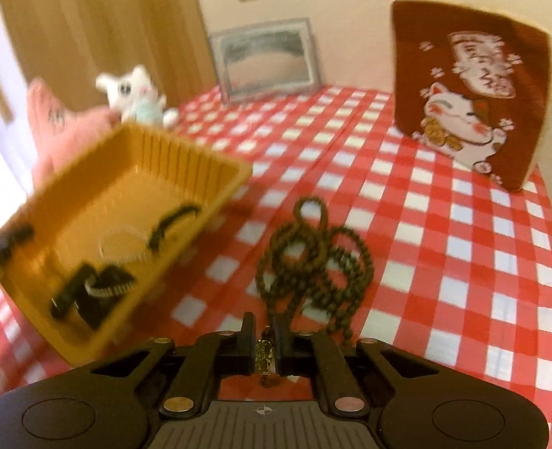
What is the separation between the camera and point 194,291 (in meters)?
0.270

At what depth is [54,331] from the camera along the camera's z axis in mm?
171

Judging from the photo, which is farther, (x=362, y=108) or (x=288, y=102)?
(x=288, y=102)

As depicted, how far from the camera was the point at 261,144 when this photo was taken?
1.522 ft

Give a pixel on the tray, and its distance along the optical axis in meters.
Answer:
(70,199), 0.307 meters

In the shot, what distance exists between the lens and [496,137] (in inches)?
11.03

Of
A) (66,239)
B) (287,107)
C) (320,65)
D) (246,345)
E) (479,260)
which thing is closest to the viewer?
(246,345)

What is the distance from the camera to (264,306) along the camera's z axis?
24.7 centimetres

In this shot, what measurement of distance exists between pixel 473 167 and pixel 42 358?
594mm

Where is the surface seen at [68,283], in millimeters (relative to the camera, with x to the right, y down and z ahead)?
(-201, 53, 225)

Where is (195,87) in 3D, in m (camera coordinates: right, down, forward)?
(-0.222, -0.391, 0.737)

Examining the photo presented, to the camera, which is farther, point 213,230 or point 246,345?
point 213,230

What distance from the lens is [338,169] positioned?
14.85 inches

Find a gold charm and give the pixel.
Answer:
[264,357]

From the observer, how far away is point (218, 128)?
54.6cm

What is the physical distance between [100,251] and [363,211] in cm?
30.7

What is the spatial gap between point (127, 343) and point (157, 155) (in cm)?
24.7

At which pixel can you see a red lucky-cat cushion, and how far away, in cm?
(471, 86), 28.0 cm

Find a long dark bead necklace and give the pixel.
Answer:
[315, 266]

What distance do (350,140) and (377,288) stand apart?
0.268m

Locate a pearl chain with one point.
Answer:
[124,244]

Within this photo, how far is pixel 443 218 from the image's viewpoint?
28.6 cm
